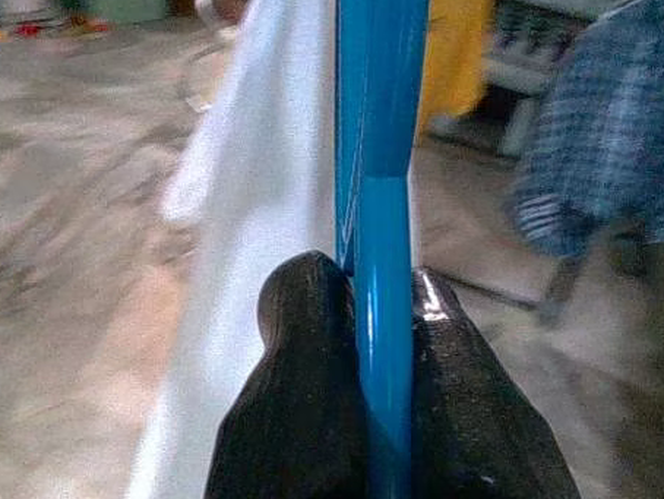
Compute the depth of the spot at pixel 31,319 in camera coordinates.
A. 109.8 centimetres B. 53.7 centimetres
A
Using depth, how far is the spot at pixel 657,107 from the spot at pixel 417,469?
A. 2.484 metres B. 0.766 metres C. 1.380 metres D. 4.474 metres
B
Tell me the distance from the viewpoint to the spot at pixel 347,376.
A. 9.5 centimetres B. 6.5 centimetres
B
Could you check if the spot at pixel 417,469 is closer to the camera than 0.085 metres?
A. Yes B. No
A
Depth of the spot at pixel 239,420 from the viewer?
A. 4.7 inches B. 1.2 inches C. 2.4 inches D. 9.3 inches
C
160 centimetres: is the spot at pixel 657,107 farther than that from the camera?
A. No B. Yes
A
